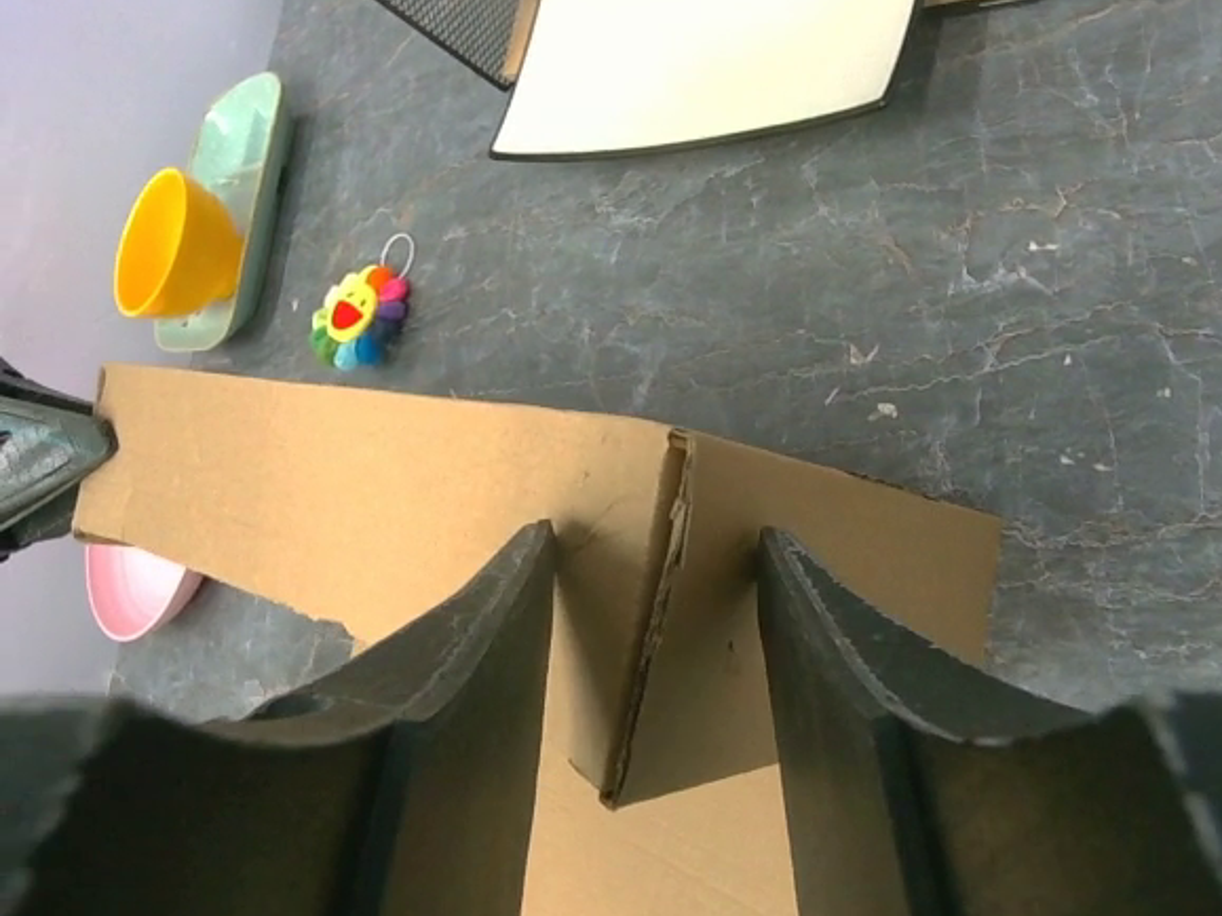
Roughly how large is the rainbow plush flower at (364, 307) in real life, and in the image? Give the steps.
Real size: about 6.8 cm
Edge pixels: (331, 364), (388, 268)
Size in the image = sqrt((388 - 331)^2 + (364 - 268)^2) = 112 px
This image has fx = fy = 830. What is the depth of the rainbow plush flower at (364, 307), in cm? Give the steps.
Depth = focal length * real size / size in the image = 830 * 6.8 / 112 = 50.4 cm
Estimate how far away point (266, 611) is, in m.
0.532
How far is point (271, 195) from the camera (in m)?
0.609
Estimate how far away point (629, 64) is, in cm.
37.3
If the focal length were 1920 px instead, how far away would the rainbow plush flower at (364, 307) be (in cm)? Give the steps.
Depth = focal length * real size / size in the image = 1920 * 6.8 / 112 = 116.6 cm
